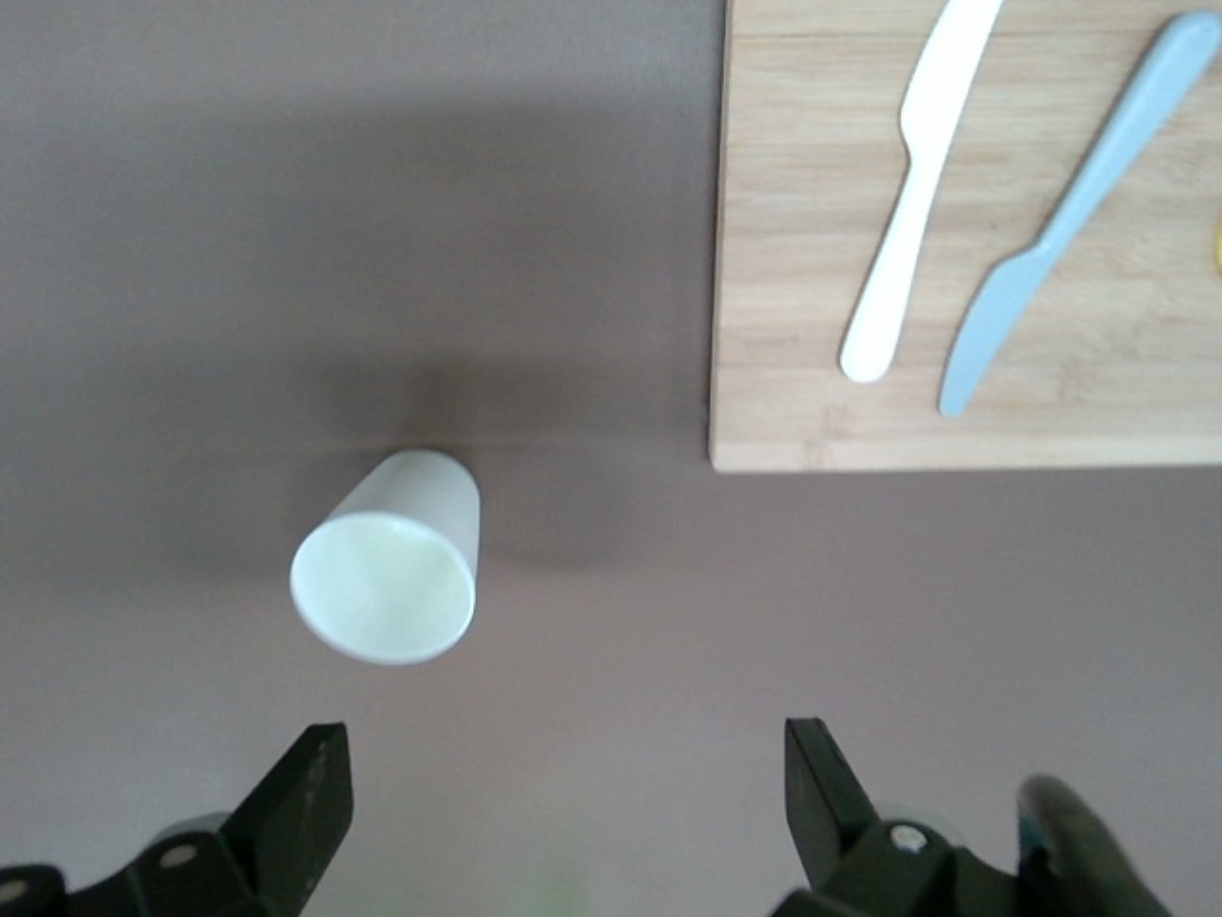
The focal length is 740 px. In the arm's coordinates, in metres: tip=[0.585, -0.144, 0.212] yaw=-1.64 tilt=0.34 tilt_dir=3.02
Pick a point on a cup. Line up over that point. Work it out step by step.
Cup: at (413, 600)
Spot straight below the gripper: (594, 390)
Error right in the image ≈ -0.087 m
Error up in the image ≈ -0.086 m
Image right, in the arm's axes = (cos(yaw), sin(yaw)) = (cos(-1.64), sin(-1.64)) = (-0.069, -0.998)
Image up, in the arm's axes = (-sin(yaw), cos(yaw)) = (0.998, -0.069)
Move = error right × image right + error up × image up = -0.087 × (-0.069, -0.998) + (-0.086) × (0.998, -0.069) = (-0.080, 0.093) m
New position = tip + move = (0.585, -0.144) + (-0.080, 0.093) = (0.505, -0.051) m
Length of the move = √((-0.080)² + 0.093²) = 0.123 m
Lined up before the move (within 0.02 m)? 0.123 ≥ 0.02, so no
